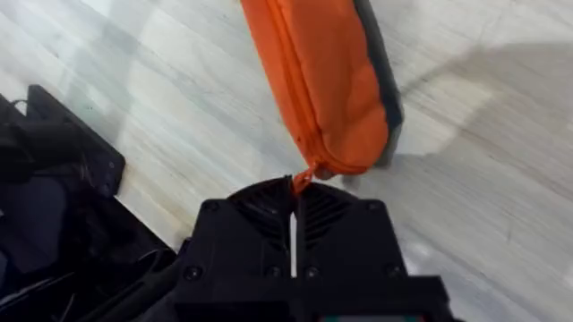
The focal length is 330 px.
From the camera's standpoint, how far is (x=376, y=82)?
23.5cm

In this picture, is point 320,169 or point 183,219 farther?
point 183,219

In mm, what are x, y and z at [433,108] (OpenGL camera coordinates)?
(111, 37, -253)

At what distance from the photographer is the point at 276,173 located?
332mm

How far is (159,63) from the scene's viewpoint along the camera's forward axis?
0.365 metres

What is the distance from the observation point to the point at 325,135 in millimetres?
207

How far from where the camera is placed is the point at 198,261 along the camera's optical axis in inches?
4.67

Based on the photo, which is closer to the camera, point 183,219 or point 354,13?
point 354,13

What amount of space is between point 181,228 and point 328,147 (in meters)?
0.282

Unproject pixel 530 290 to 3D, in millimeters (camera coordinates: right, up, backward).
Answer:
(186, -104, -253)

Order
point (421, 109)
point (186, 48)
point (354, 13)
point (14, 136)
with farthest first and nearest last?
point (14, 136) → point (186, 48) → point (421, 109) → point (354, 13)

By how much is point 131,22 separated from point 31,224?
1.613m

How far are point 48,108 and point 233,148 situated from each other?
0.313 meters

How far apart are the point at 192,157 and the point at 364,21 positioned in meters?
0.235

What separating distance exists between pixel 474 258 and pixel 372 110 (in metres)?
0.150

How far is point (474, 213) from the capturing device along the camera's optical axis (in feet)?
0.845

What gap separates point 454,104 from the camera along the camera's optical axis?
0.805 ft

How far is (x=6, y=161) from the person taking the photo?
0.369m

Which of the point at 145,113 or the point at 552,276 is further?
the point at 145,113

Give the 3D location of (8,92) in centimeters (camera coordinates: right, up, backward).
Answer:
(-45.0, 10.2, -52.2)

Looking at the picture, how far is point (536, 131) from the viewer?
227mm

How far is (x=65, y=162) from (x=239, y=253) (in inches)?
16.85

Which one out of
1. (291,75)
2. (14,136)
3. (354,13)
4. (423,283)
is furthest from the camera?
(14,136)
